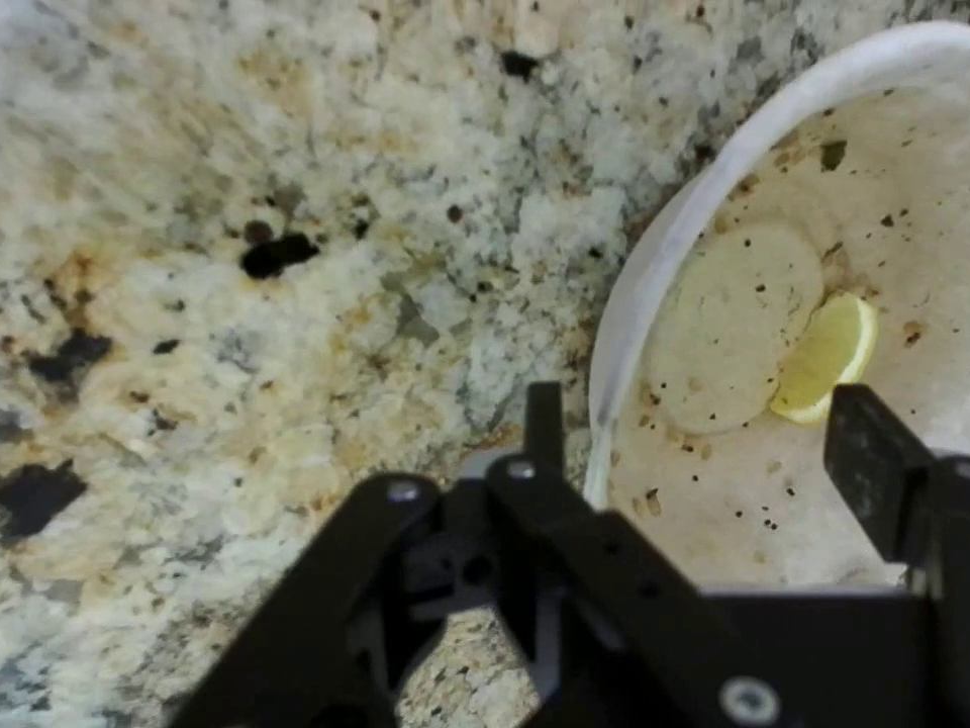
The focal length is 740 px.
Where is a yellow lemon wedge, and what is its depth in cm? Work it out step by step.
Pixel: (830, 354)
Opposite edges: (789, 420), (864, 300)
Apparent size = √((864 − 789)² + (420 − 300)²) = 142 px
Actual size ≈ 5.3 cm
Distance = focal length × actual size ÷ apparent size = 740 × 5.3 ÷ 142 = 27.6 cm
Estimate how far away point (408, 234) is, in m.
0.195
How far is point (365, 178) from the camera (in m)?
0.183
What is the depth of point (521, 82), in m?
0.194
